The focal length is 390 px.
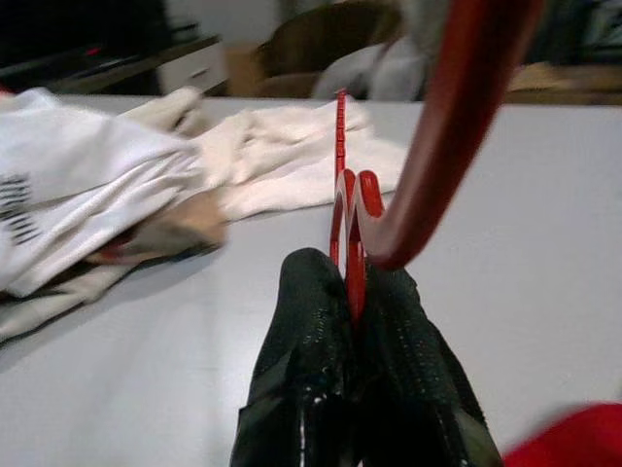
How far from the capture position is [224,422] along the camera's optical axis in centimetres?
21.1

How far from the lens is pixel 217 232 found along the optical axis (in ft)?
1.140

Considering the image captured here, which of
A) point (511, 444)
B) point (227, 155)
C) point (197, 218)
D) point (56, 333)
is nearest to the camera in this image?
point (511, 444)

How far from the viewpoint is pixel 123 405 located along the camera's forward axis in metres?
0.227

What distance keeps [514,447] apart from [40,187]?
337 mm

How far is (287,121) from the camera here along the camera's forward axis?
51.5 centimetres

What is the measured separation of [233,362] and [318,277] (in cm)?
18.6

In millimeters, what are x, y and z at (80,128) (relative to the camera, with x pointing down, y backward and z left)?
(-83, -316, 185)

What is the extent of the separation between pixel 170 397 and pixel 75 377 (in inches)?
2.78

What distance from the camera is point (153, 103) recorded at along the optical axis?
1.834ft

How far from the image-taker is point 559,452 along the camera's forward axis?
0.557 ft

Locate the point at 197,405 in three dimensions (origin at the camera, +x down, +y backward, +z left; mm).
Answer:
(97, -221, 63)

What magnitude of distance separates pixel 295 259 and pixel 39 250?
10.94 inches

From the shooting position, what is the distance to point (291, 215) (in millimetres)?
372

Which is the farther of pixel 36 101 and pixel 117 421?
pixel 36 101

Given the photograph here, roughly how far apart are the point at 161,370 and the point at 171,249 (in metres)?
0.109

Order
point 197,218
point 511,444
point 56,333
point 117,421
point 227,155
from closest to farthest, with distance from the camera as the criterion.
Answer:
1. point 511,444
2. point 117,421
3. point 56,333
4. point 197,218
5. point 227,155

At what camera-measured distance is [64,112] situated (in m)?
0.313

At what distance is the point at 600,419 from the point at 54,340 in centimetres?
32.3

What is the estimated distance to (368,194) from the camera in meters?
0.069

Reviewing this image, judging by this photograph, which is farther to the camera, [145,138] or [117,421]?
[145,138]

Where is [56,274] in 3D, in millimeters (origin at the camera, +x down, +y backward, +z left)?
(30, -286, 184)

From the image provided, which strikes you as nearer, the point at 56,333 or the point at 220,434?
the point at 220,434
